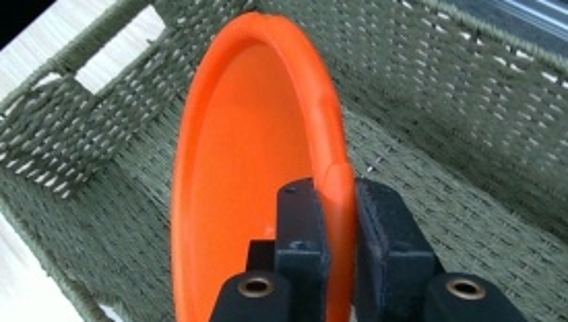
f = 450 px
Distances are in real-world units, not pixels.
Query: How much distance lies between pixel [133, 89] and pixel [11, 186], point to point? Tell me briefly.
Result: About 119 mm, straight-line.
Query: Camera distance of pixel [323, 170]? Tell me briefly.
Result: I'd say 94 mm.
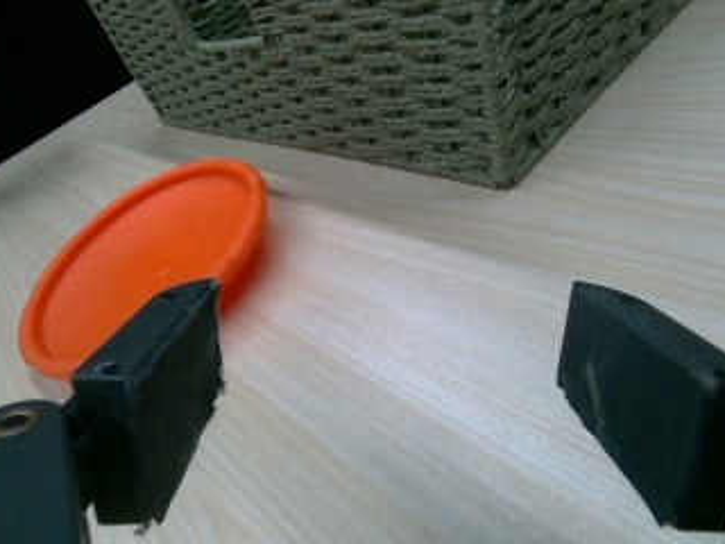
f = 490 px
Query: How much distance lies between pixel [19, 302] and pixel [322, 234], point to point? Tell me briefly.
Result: About 215 mm, straight-line.
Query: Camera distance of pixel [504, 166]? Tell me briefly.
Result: I'd say 221 mm.
